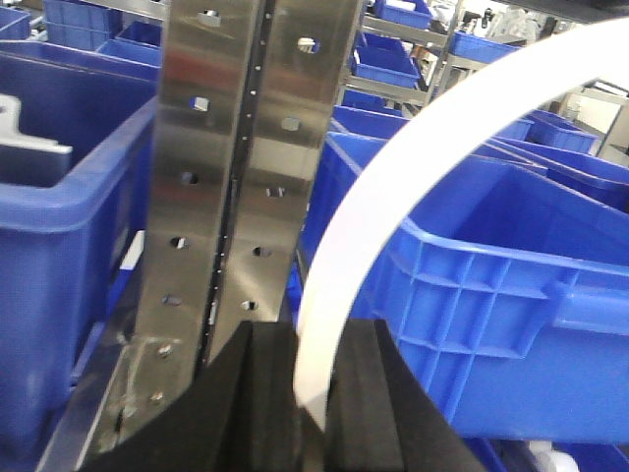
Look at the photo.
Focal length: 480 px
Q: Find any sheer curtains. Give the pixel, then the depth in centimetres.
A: This photo doesn't show any sheer curtains.
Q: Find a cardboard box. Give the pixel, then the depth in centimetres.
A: There isn't a cardboard box in this view.
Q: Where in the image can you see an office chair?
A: I don't see an office chair.
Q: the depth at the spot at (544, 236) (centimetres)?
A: 63.9 cm
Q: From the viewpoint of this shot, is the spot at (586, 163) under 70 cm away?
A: no
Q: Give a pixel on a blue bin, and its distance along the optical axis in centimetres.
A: (511, 295), 33.4 cm
